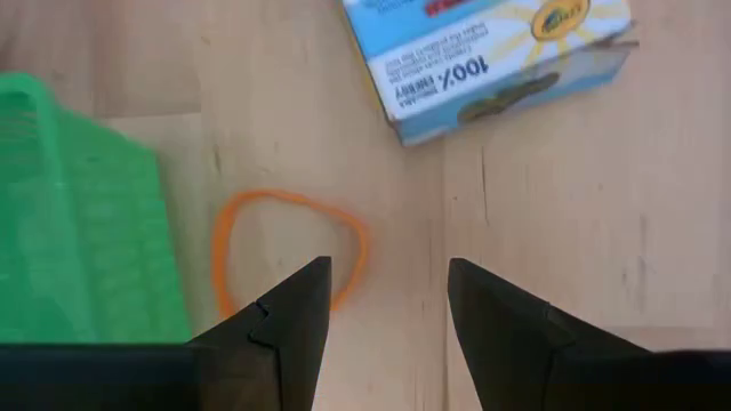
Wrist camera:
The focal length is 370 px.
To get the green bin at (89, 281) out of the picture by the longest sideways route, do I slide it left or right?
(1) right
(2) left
1
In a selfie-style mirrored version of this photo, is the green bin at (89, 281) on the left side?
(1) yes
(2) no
2
